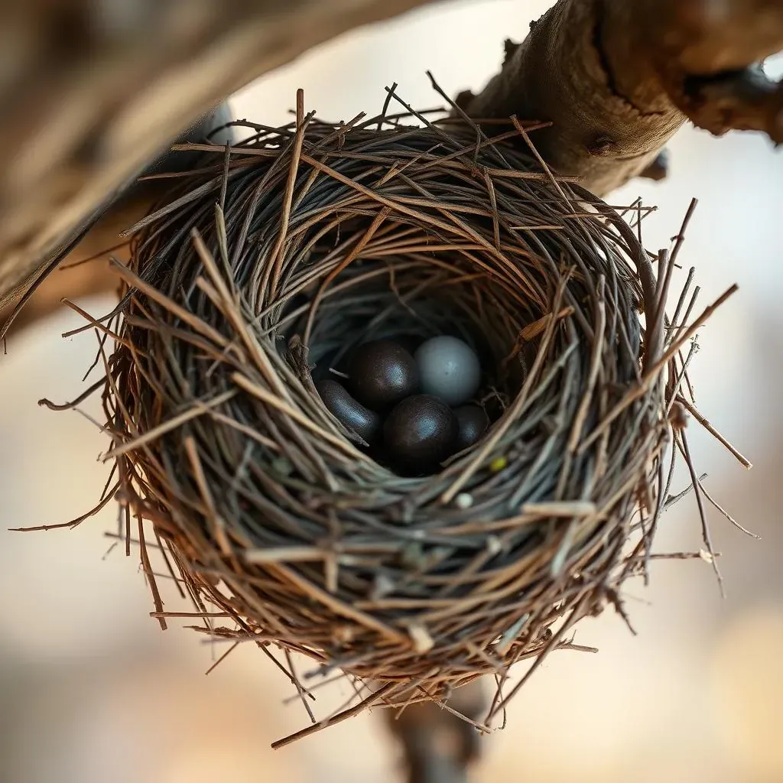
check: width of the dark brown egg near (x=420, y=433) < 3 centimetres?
yes

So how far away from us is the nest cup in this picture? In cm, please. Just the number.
23.5

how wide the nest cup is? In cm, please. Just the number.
11.9

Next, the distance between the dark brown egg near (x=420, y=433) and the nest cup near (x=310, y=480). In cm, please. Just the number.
4.5

